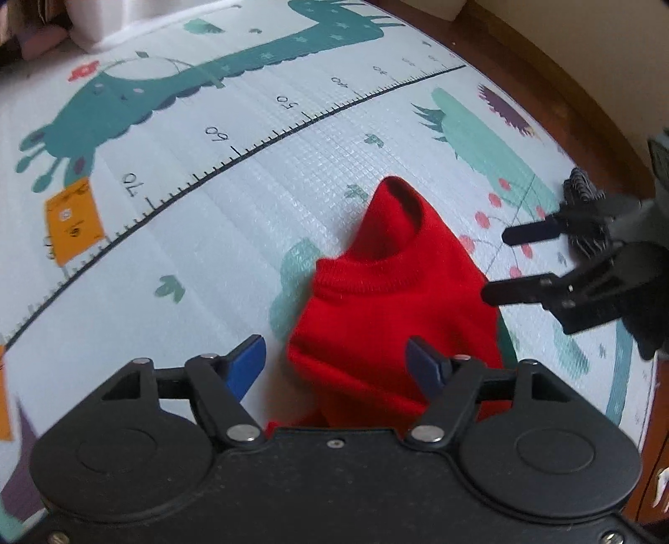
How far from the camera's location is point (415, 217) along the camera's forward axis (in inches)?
10.15

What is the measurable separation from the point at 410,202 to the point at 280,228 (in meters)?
0.116

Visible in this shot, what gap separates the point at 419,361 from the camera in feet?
0.395

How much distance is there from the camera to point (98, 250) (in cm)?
21.2

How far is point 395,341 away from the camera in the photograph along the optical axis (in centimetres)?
18.8

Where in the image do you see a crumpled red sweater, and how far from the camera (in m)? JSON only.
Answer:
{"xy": [393, 301], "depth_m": 0.215}

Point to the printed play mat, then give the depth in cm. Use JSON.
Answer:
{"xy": [188, 260], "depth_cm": 23.4}

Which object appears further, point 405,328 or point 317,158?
point 317,158

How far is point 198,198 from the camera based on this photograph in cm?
25.8

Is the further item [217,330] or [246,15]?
[246,15]

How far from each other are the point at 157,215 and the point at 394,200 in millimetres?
212

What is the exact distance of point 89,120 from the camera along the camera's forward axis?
0.258m

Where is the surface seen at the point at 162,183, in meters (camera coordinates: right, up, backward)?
(-0.163, 0.081, -0.254)

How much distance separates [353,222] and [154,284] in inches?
7.31

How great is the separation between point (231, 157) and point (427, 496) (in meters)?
0.312

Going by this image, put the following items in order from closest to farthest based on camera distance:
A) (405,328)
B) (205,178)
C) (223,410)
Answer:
(223,410) → (405,328) → (205,178)

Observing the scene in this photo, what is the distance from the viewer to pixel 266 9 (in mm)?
465

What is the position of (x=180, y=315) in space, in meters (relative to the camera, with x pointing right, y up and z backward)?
(-0.119, -0.035, -0.215)

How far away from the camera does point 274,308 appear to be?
0.239 metres
